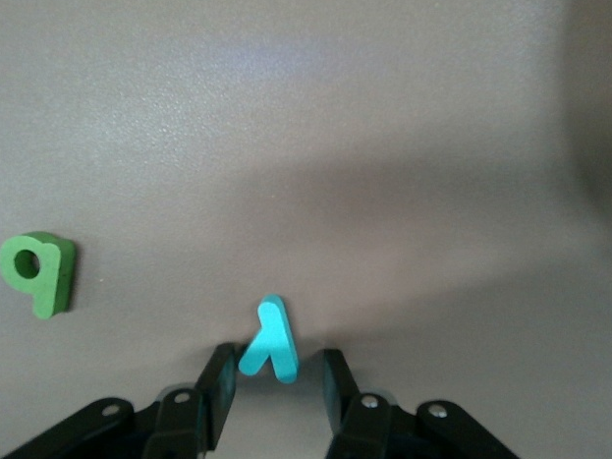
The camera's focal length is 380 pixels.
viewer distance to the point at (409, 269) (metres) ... 0.144
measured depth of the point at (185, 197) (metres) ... 0.144
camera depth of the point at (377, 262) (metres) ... 0.145
